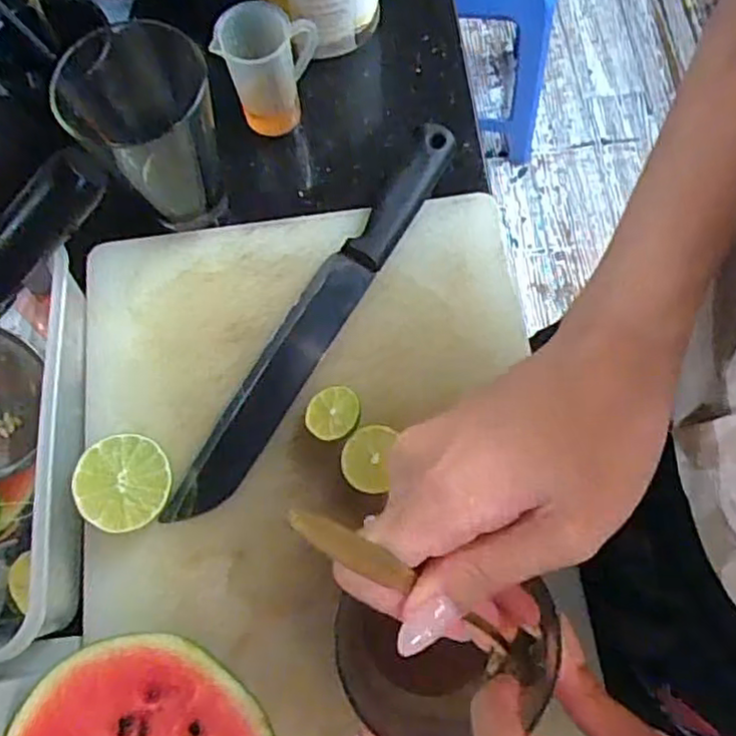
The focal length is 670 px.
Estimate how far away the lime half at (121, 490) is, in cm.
40.8
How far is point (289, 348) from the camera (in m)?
0.433
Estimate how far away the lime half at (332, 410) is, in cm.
42.6
